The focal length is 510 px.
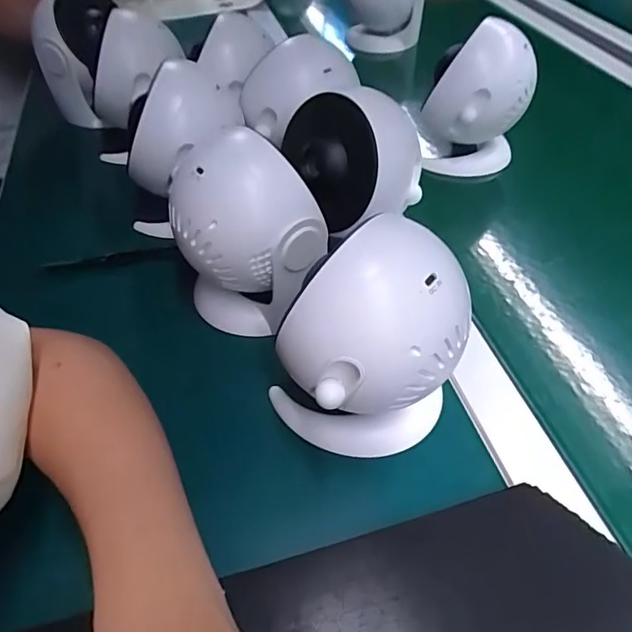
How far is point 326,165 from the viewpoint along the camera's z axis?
1.313 feet

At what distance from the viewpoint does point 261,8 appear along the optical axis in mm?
863

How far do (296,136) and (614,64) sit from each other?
58.1 centimetres

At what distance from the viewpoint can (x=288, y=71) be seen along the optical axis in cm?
43.1

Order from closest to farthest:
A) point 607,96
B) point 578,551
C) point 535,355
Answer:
point 578,551
point 535,355
point 607,96

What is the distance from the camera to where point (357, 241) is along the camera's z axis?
0.871 ft

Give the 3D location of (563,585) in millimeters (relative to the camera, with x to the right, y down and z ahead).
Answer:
(130, 142, 269)

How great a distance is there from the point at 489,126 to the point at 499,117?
1.4 cm

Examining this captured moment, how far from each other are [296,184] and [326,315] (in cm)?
10.5

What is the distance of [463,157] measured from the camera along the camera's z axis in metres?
0.57

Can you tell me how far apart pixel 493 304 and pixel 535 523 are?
189 mm

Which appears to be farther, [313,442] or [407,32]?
[407,32]

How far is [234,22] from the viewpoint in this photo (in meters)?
0.48

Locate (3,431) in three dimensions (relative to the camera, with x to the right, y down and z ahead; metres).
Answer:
(-0.141, 0.052, 0.231)

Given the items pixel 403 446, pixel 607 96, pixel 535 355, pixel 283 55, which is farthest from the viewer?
pixel 607 96

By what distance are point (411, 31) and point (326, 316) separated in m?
0.71

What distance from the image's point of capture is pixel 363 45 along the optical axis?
76.0 centimetres

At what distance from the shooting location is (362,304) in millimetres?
259

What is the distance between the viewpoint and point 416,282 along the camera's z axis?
0.26 metres

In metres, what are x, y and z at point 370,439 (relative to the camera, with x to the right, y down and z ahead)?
(0.035, 0.079, 0.328)

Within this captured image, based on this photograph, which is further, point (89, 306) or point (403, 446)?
point (89, 306)

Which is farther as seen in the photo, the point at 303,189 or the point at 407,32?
the point at 407,32

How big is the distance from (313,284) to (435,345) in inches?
2.77
